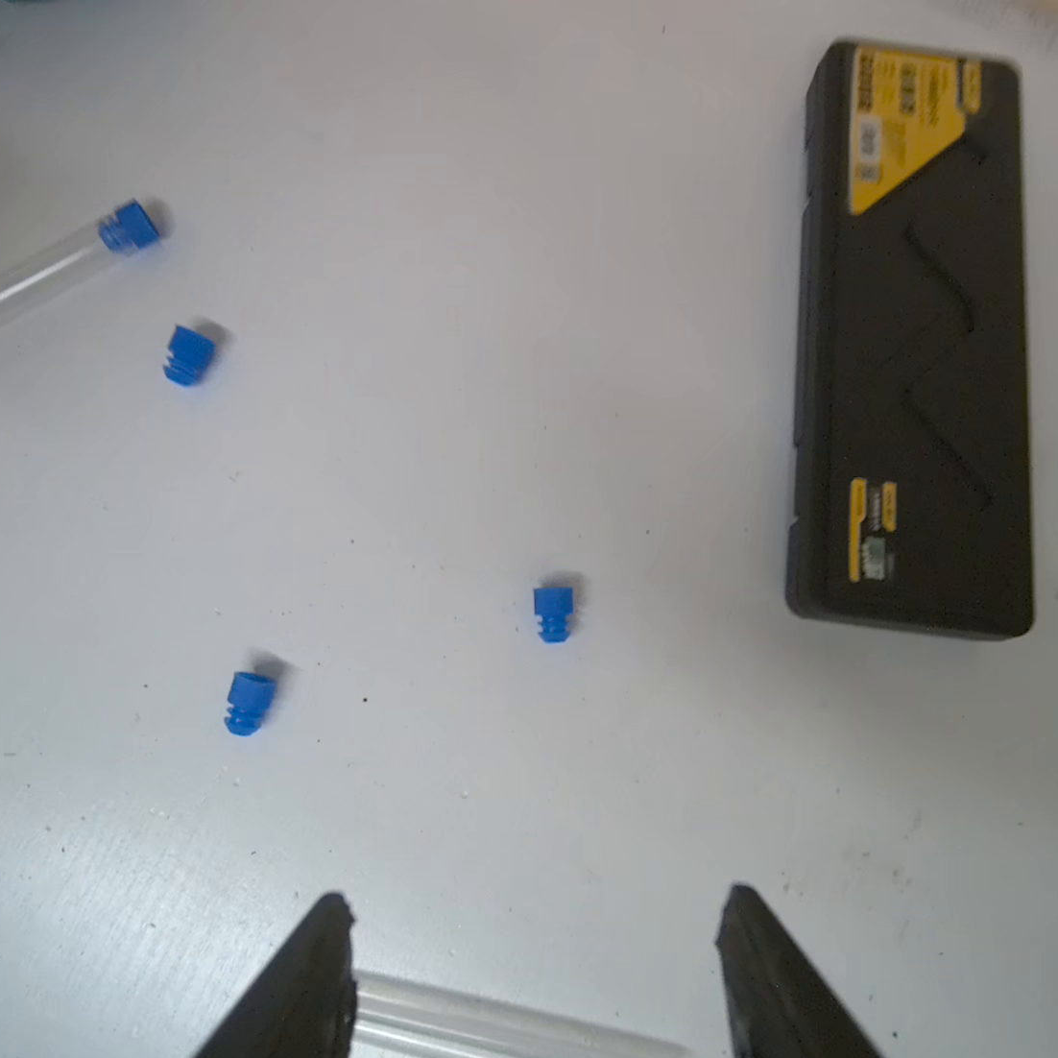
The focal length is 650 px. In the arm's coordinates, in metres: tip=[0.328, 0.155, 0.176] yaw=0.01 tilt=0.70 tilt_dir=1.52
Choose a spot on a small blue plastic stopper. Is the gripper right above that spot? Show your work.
Small blue plastic stopper: pixel (191, 349)
Going straight down, the gripper lands at: (502, 802)
Gap right in the picture ≈ -0.136 m
Gap up in the picture ≈ 0.173 m
Picture right, in the arm's axes = (cos(yaw), sin(yaw)) = (cos(0.01), sin(0.01)) = (1.000, 0.010)
Picture up, in the arm's axes = (-sin(yaw), cos(yaw)) = (-0.010, 1.000)
Move = gap right × picture right + gap up × picture up = -0.136 × (1.000, 0.010) + 0.173 × (-0.010, 1.000) = (-0.138, 0.172) m
Goal = tip + move = (0.328, 0.155) + (-0.138, 0.172) = (0.190, 0.327) m
Distance to move = √((-0.138)² + 0.172²) = 0.221 m
Lined up (within 0.02 m)? 0.221 ≥ 0.02, so no
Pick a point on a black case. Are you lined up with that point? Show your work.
Black case: pixel (914, 274)
Going straight down, the gripper lands at: (502, 802)
Gap right in the picture ≈ 0.176 m
Gap up in the picture ≈ 0.208 m
Picture right, in the arm's axes = (cos(yaw), sin(yaw)) = (cos(0.01), sin(0.01)) = (1.000, 0.010)
Picture up, in the arm's axes = (-sin(yaw), cos(yaw)) = (-0.010, 1.000)
Move = gap right × picture right + gap up × picture up = 0.176 × (1.000, 0.010) + 0.208 × (-0.010, 1.000) = (0.174, 0.210) m
Goal = tip + move = (0.328, 0.155) + (0.174, 0.210) = (0.502, 0.365) m
Distance to move = √(0.174² + 0.210²) = 0.273 m
Lined up (within 0.02 m)? 0.273 ≥ 0.02, so no
